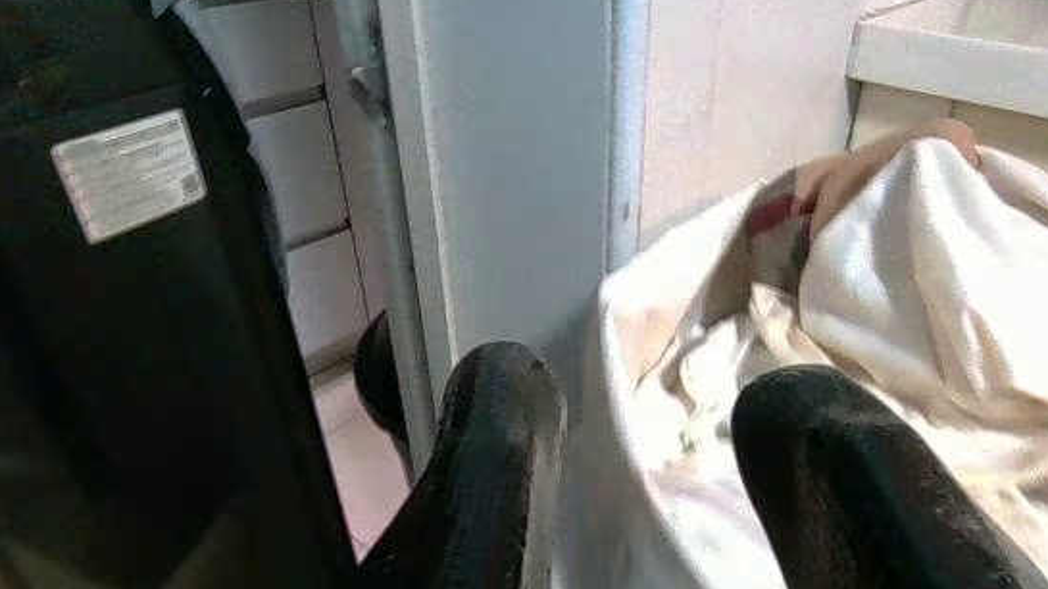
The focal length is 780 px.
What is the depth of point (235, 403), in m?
0.479
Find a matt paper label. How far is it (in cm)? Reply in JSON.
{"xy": [127, 176], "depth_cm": 37.1}
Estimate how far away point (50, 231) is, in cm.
35.6
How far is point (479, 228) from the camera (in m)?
0.415
